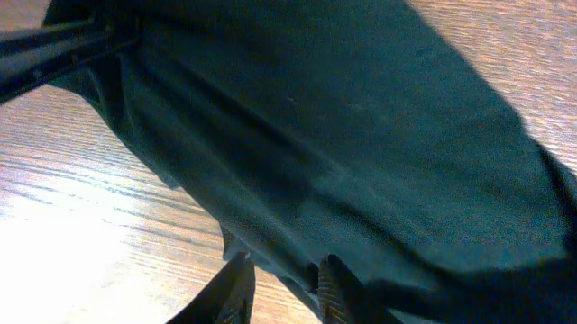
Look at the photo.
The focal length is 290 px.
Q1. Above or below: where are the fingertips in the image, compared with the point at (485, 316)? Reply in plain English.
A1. The fingertips appear above the point at (485, 316) in the image.

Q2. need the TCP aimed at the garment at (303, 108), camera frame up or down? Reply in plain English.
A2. Should be up.

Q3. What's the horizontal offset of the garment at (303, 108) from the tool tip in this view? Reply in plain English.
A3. Roughly 0.8 centimetres to the right for the garment at (303, 108).

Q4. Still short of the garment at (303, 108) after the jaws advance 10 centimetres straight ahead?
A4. nope

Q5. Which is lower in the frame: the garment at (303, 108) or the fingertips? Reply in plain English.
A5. In the frame, the fingertips appear lower than the garment at (303, 108).

